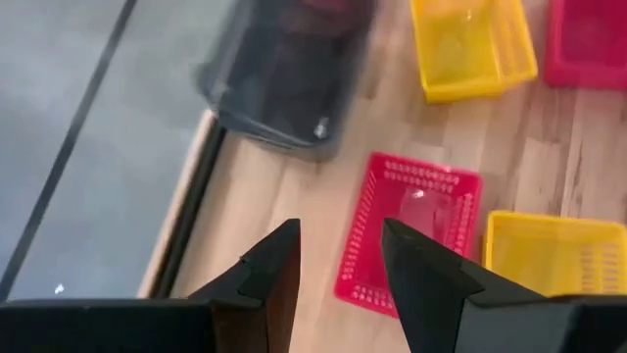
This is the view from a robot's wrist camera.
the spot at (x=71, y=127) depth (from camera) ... 1.45 m
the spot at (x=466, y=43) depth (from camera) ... 0.40 m
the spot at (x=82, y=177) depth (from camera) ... 1.36 m
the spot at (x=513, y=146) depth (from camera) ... 0.36 m
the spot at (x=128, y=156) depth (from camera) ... 1.35 m
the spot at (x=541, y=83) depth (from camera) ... 0.37 m
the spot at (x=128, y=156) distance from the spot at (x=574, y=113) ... 1.48 m
